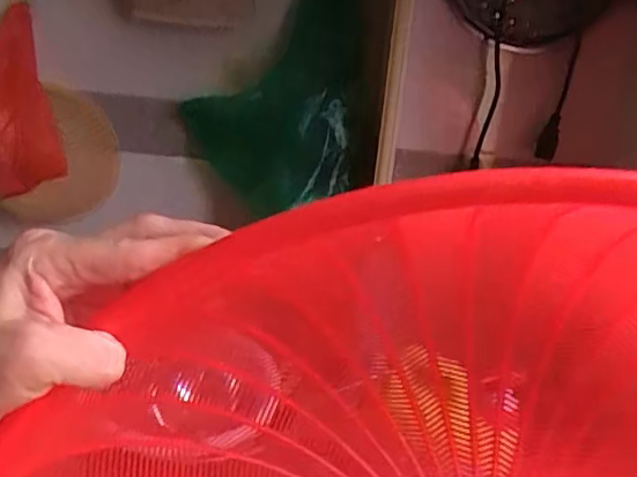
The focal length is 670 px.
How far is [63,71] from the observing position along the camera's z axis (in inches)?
59.04

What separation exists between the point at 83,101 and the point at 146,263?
1.008m

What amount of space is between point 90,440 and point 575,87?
2.336 feet

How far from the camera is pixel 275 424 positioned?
1.488 ft

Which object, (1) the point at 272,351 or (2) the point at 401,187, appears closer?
(2) the point at 401,187

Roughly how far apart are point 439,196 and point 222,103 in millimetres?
863

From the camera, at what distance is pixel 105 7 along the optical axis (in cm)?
128.3

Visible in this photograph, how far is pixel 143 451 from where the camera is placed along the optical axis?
1.298 ft

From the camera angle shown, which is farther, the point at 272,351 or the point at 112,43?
the point at 112,43

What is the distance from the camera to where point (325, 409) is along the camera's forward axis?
45.6 cm

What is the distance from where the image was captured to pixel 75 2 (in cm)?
133.2

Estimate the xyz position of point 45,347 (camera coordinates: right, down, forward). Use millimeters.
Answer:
(-100, 40, 243)

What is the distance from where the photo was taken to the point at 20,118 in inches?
42.52

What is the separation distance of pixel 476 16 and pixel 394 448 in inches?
19.53

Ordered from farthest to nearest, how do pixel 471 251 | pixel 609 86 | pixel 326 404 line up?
pixel 609 86, pixel 326 404, pixel 471 251

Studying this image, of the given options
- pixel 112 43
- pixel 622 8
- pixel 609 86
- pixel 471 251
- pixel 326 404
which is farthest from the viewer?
pixel 112 43

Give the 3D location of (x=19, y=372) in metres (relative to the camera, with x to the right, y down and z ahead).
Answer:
(-0.109, 0.049, 0.240)

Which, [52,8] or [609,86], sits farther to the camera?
[52,8]

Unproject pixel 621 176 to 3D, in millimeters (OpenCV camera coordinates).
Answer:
(108, -22, 240)

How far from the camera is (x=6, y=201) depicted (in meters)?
1.083

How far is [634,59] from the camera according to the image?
0.788 m

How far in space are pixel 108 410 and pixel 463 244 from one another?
20.7cm

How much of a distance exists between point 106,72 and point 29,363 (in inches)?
51.03
